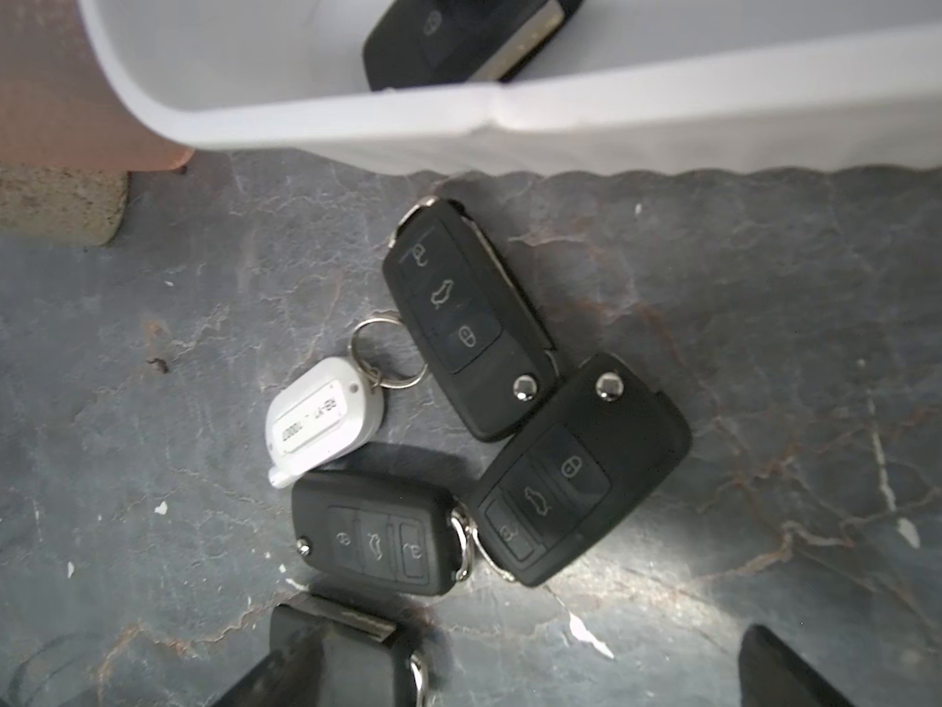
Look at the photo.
**Question:** How far should the jaws open to grab the white tag?
**Answer:** Just about 3.0 centimeters.

**Question:** depth from camera for the white tag
**Answer:** The white tag sits about 15.5 centimeters away.

